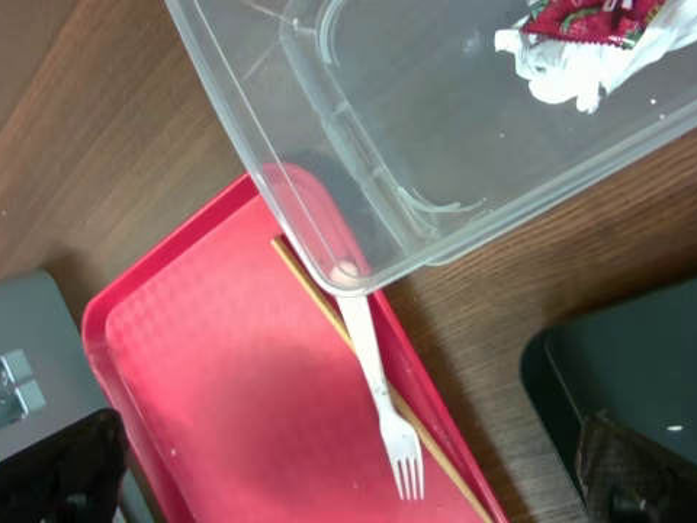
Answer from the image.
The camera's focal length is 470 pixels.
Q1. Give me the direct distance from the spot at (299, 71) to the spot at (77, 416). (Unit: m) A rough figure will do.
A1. About 0.37 m

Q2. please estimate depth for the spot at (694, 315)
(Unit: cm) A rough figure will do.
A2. About 23 cm

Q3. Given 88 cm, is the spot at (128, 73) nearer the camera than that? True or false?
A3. True

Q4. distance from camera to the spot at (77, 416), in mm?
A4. About 432 mm

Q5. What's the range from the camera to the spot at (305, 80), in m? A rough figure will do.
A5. About 0.30 m

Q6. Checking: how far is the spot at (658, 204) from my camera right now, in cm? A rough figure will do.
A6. About 23 cm

